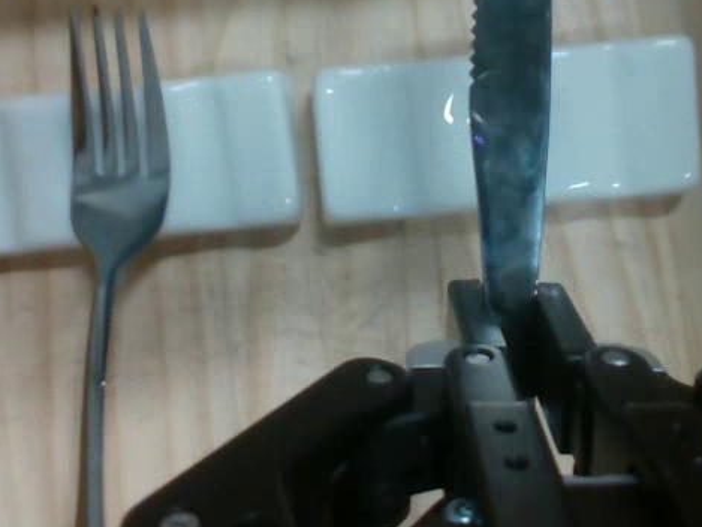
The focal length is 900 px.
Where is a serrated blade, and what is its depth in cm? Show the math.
Position in the image: (512, 14)
Edges: (473, 78), (550, 79)
Apparent span = √((550 - 473)² + (79 - 78)²) = 77 px
Actual span ≈ 1.4 cm
Depth = focal length × actual span / apparent span = 900 × 1.4 / 77 = 16.4 cm
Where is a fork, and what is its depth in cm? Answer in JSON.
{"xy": [120, 171], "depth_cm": 25.4}
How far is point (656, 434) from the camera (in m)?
0.110
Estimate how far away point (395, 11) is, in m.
0.280
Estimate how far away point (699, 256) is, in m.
0.268
